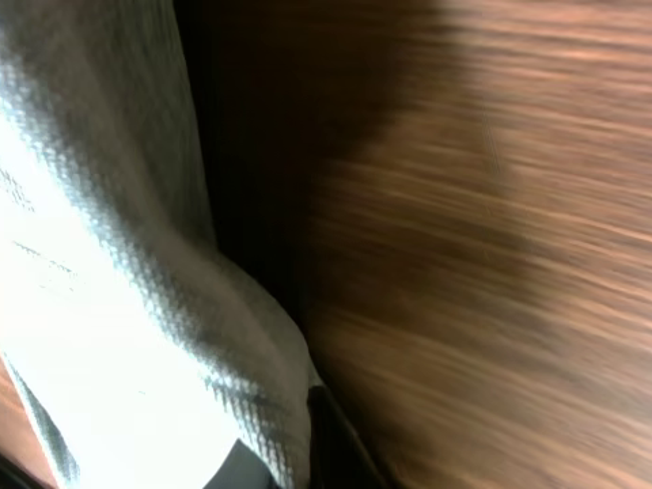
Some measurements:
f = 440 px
camera-to-point at (446, 438) minus camera-to-point at (83, 95) in centimetres? Just the number.
2.4
Is the point at (211, 279) farther from the camera than the point at (27, 359), or is it the other way around?
point at (27, 359)
Does the point at (304, 307) sit beyond the 5.6 centimeters mark from the camera? True or false?
true
Is the point at (25, 349) out past 11 centimeters from the camera? True or false?
true
How much distance lies between the point at (27, 359) and the point at (211, 279), point to point in centimetres? Just the number.
10.6
